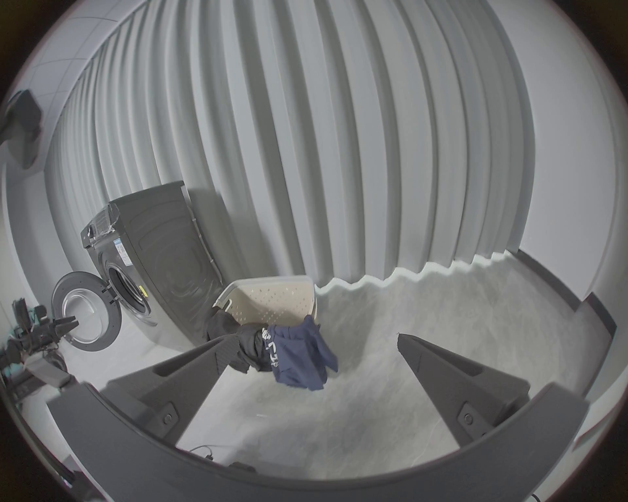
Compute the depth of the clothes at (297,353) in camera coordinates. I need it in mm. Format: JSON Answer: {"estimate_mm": 439}
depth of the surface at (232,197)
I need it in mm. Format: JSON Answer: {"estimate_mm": 837}
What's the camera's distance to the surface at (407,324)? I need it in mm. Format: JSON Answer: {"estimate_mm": 732}
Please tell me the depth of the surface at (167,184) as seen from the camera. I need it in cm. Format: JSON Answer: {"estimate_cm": 59.5}
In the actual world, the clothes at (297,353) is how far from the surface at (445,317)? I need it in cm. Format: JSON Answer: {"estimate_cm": 75.7}
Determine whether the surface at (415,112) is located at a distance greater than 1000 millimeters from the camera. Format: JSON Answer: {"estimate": false}
